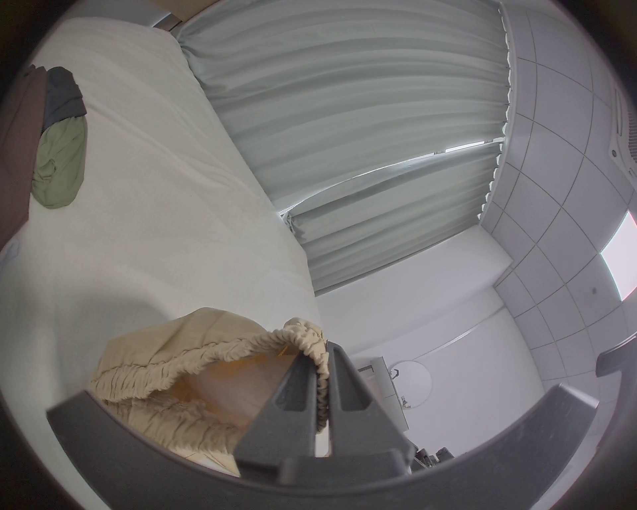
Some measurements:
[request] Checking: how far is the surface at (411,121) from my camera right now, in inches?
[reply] The surface at (411,121) lies at roughly 37.3in from the camera.
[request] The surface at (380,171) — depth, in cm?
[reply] The estimated depth of the surface at (380,171) from the camera is 122.7cm.
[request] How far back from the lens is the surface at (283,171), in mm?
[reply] Measured from the camera, the surface at (283,171) is 1100mm away.
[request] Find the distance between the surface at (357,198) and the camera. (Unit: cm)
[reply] The surface at (357,198) lies at roughly 135.6cm from the camera.
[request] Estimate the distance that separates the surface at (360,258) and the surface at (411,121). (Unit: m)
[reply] In the real scene, the surface at (360,258) and the surface at (411,121) are separated by 1.430m, point to point.
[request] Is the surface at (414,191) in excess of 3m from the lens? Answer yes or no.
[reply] No
